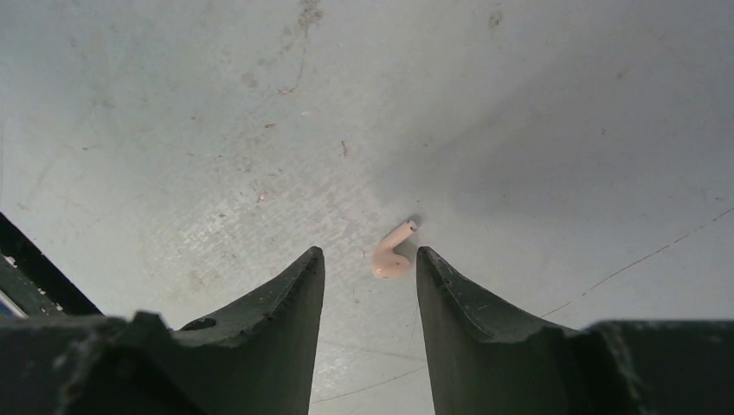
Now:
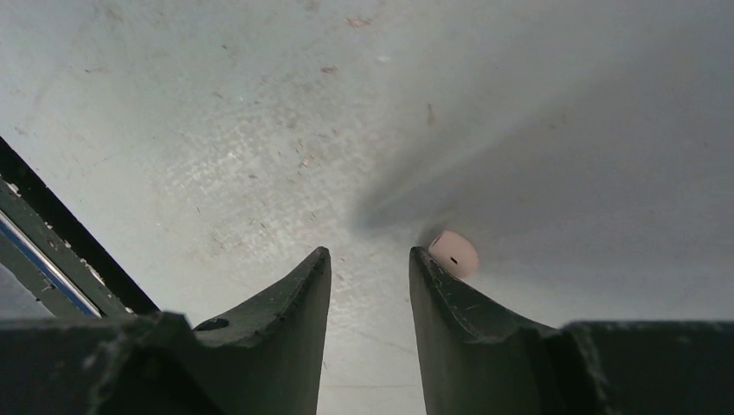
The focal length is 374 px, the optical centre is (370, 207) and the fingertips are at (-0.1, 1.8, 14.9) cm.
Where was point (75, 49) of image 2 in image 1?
[75, 133]
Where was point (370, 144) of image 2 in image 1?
[307, 176]
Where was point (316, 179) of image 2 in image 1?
[271, 209]
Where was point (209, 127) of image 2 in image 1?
[185, 180]
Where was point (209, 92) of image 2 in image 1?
[183, 153]
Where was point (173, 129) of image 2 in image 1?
[156, 185]
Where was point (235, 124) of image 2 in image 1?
[205, 174]
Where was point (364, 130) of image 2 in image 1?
[301, 165]
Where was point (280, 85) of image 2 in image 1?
[236, 140]
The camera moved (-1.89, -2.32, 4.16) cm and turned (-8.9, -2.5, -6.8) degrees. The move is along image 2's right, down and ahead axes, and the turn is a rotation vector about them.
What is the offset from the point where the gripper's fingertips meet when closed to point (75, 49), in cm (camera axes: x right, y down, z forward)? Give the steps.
In image 1: (75, 133)
Lens distortion: small, but the shift is too small to rely on once the turn is undone
Depth by eye ≈ 16.3 cm
Right of the camera ≈ -13.0 cm
Down from the camera ≈ -7.0 cm
From the fingertips = (right, down, depth) - fingertips = (-13.0, -7.0, 16.3) - (-0.1, 1.8, 14.9) = (-12.9, -8.8, 1.4) cm
Would closing now pinch that exact spot? no
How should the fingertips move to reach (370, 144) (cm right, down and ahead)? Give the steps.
In image 1: (307, 176)
Lens distortion: small
With the camera's turn undone = (307, 176) rotated by (8.9, 2.5, 6.8) degrees = (330, 110)
Shift in x = 330 - 370 = -40 px
Pixels from centre = 330 - 370 = -40 px
Depth = (focal length × move right - pixels from centre × move ahead) / shift = (374 × (-1.89) - (-40) × 4.16) / (-40) = (-706.86 - (-166.4)) / (-40) = -540.46 / (-40) = 13.5 cm
Right of the camera = (x - centre x) × depth / focal length = (370 - 370) × 13.5 / 374 = 0.0 cm
Down from the camera = (y - centre y) × depth / focal length = (144 - 207) × 13.5 / 374 = -2.3 cm
From the fingertips = (right, down, depth) - fingertips = (0.0, -2.3, 13.5) - (-0.1, 1.8, 14.9) = (0.1, -4.1, -1.4) cm
Would closing now pinch that exact spot? no
